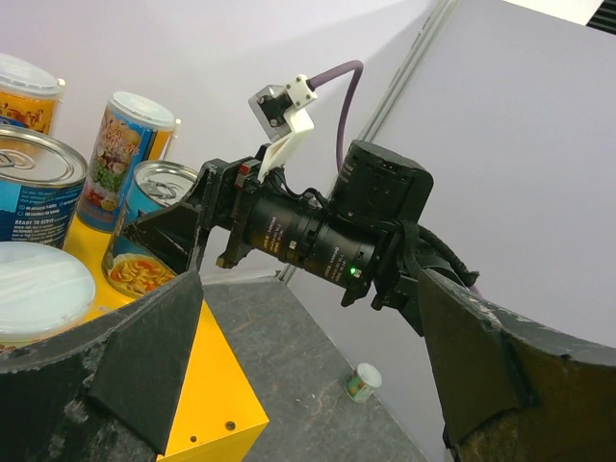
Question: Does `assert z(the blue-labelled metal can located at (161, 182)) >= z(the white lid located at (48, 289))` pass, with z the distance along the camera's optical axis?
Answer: yes

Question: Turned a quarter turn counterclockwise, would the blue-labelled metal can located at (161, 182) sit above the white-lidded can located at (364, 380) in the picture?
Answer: no

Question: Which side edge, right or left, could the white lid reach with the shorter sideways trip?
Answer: left

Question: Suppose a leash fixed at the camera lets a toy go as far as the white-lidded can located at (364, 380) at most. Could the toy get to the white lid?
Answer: yes

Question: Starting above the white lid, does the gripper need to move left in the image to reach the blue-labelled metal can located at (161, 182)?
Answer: no

